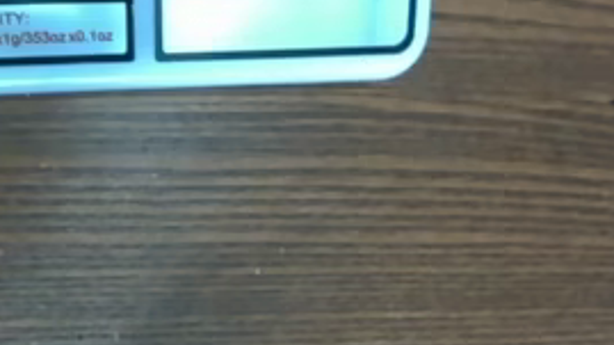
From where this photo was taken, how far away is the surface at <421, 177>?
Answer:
0.23 meters
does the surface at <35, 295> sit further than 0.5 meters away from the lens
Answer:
No
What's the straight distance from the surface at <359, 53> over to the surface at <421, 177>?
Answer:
0.05 meters
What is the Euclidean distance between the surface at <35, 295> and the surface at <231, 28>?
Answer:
0.09 meters
